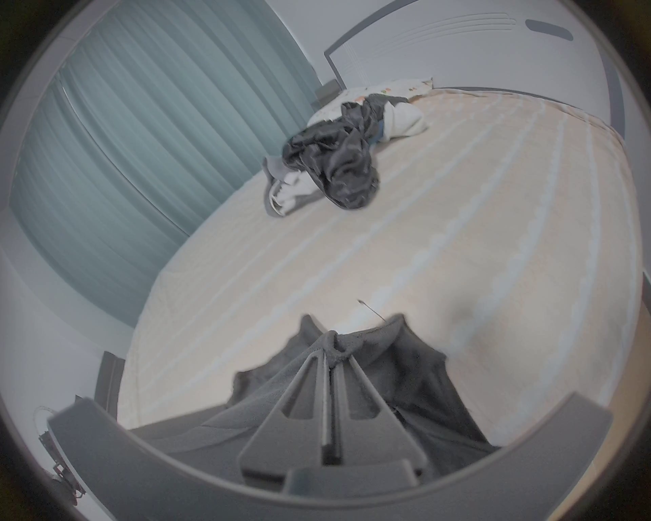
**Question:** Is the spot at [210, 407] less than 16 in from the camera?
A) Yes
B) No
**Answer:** A) Yes

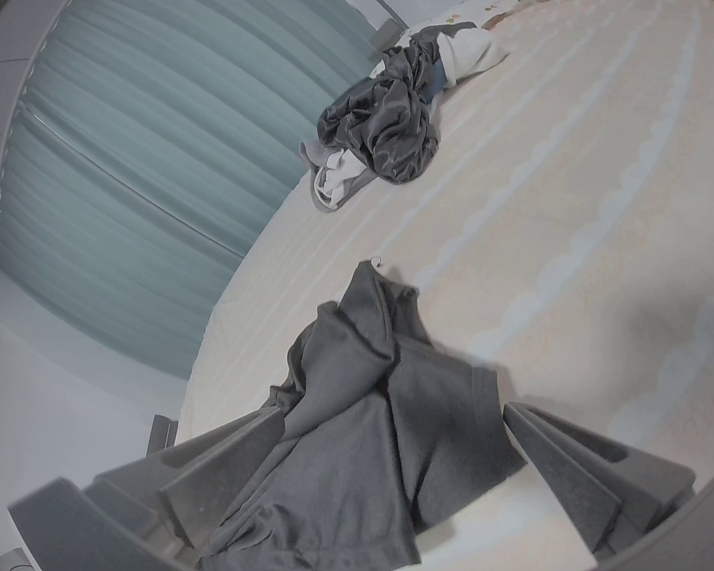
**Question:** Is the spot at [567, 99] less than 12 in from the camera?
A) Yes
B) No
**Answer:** A) Yes

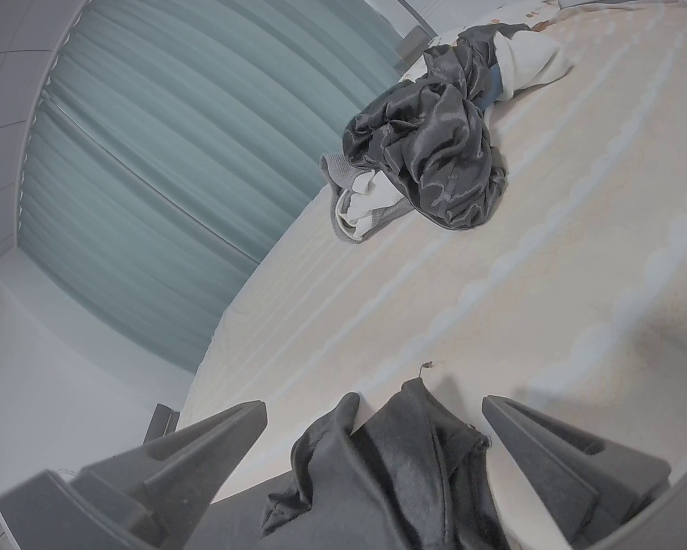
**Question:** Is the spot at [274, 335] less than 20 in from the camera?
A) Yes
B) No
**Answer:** A) Yes

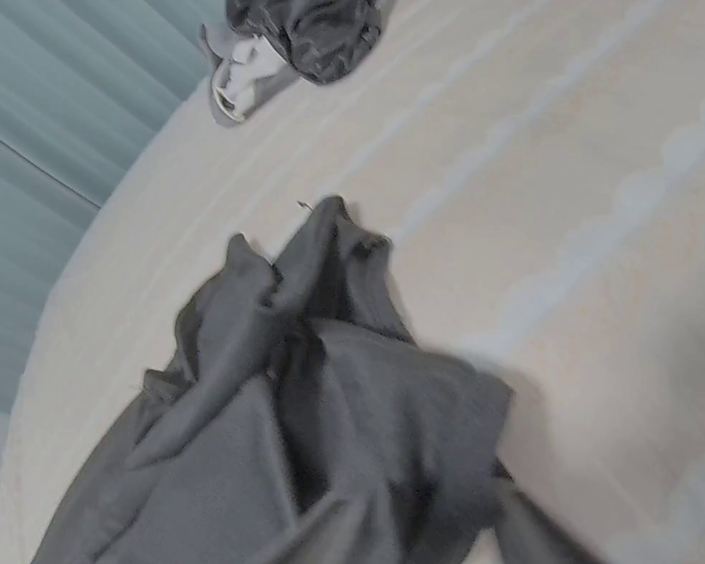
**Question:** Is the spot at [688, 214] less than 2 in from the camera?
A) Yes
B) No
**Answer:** B) No

